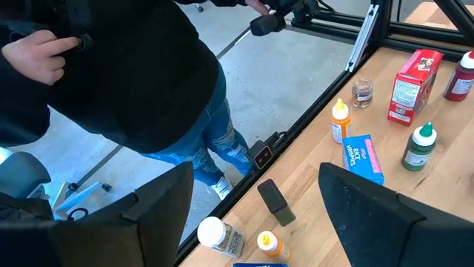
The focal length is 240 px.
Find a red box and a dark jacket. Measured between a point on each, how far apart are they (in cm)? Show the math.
Red box: at (415, 77), depth ≈ 38.5 cm
Dark jacket: at (132, 91), depth ≈ 50.6 cm
Offset across the image ≈ 51.0 cm
Depth offset = 50.6 − 38.5 = 12.1 cm
Straight-line distance = √(offset across the image² + depth offset²) = √(51.0² + 12.1²) = 52.4 cm
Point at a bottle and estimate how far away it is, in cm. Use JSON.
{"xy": [422, 140], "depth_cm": 35.6}
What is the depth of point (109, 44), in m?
0.45
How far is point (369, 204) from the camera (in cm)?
7.2
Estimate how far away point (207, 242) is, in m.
0.37
